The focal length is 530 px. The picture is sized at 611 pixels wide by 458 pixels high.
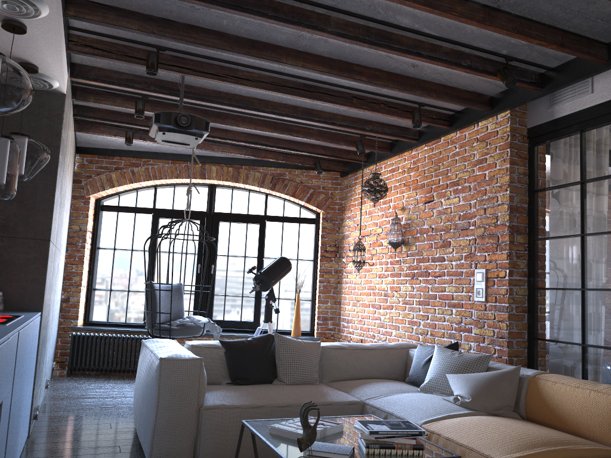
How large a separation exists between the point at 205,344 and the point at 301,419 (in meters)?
1.99

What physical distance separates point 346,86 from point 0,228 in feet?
8.99

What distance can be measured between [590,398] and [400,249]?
8.85ft

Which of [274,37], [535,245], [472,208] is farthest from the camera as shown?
[472,208]

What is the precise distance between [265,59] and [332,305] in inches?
149

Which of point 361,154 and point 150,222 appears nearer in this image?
point 361,154

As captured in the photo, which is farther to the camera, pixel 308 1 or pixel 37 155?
pixel 37 155

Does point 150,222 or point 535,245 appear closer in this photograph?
point 535,245

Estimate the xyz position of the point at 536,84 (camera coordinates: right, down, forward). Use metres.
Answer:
(1.64, -1.05, 3.77)

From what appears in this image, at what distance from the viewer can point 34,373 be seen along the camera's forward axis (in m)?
3.62

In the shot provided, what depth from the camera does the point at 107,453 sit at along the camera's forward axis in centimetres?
333

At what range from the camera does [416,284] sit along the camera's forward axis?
510cm

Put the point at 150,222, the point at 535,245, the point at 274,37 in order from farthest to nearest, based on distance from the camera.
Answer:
the point at 150,222
the point at 535,245
the point at 274,37

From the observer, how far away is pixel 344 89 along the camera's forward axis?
14.2 ft

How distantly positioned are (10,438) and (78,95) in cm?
299

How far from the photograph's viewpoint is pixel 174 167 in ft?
21.8

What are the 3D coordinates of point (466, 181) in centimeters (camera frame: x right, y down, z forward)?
(139, -44, 455)

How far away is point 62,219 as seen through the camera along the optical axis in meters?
5.05

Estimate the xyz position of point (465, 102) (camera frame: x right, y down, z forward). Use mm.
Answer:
(1257, -1021, 4166)

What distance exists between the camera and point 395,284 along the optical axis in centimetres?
546

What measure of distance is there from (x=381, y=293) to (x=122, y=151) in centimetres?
365

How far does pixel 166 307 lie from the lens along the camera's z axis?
5.17m

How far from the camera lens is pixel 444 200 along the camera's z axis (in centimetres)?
481
